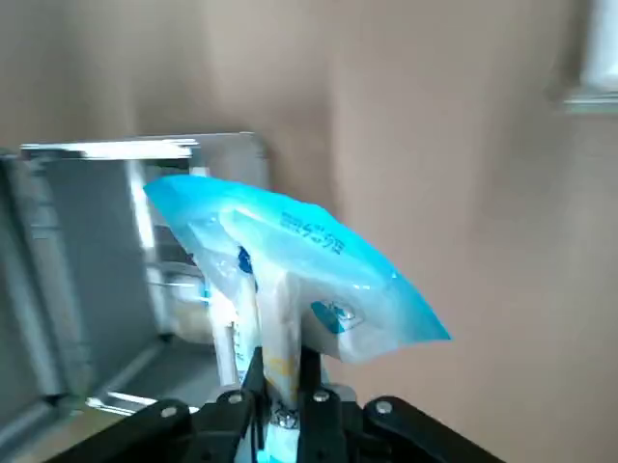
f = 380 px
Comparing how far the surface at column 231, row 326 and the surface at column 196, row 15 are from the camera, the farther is the surface at column 196, row 15.
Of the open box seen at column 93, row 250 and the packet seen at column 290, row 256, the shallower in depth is the packet.
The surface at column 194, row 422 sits 10.1 centimetres from the camera.
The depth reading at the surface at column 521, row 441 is 38.1 centimetres.
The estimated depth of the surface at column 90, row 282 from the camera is 35.1 centimetres.
